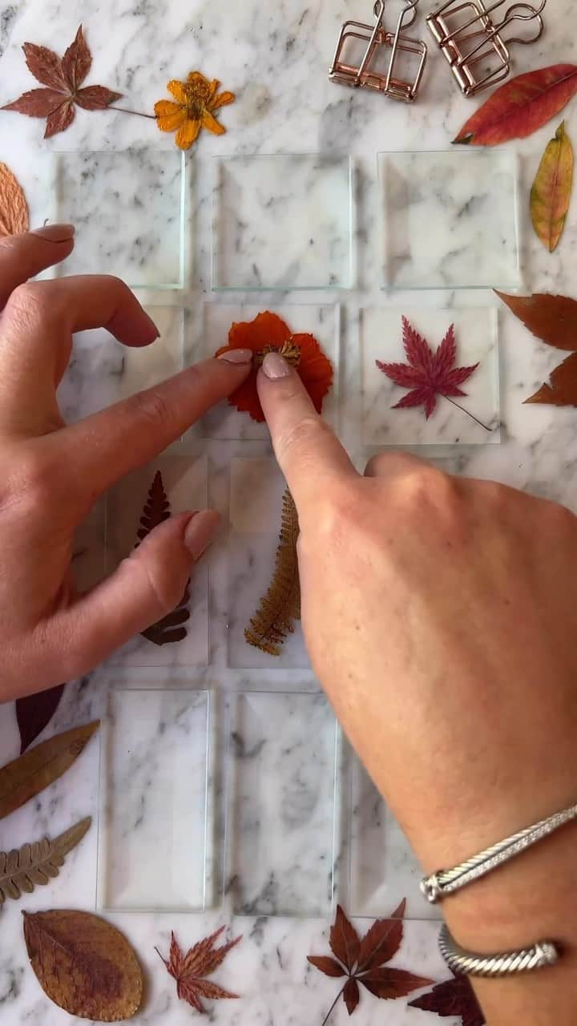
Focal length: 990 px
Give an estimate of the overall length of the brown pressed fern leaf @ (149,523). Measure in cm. 5.9 cm.
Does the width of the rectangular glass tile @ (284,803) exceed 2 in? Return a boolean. False
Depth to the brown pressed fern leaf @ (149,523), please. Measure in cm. 34.0 cm.
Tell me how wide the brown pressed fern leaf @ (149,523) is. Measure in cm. 2.1 cm.
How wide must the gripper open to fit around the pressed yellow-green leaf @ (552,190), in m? 0.013 m.
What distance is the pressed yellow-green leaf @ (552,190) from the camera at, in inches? 13.5 in.
